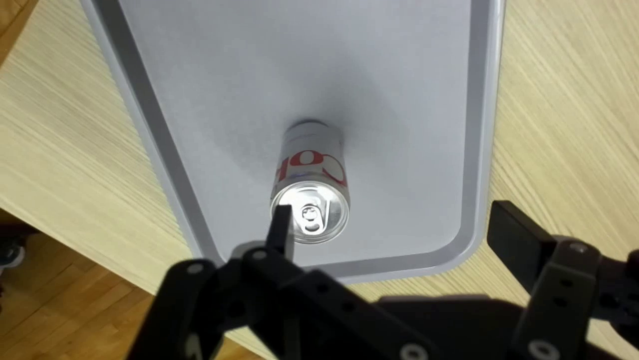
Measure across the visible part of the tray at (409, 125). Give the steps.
Real span ≈ 30.6 cm
Edges: (142, 142), (491, 142)
Apparent span = 491 − 142 = 349 px
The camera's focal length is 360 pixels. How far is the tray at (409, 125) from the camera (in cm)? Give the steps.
Distance from the camera = focal length × real span / apparent span = 360 × 30.6 / 349 = 31.6 cm
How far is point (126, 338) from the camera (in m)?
1.611
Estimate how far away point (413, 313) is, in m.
0.089
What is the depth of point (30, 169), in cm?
35.0
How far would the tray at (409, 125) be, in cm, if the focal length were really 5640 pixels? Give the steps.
Distance from the camera = focal length × real span / apparent span = 5640 × 30.6 / 349 = 494.5 cm
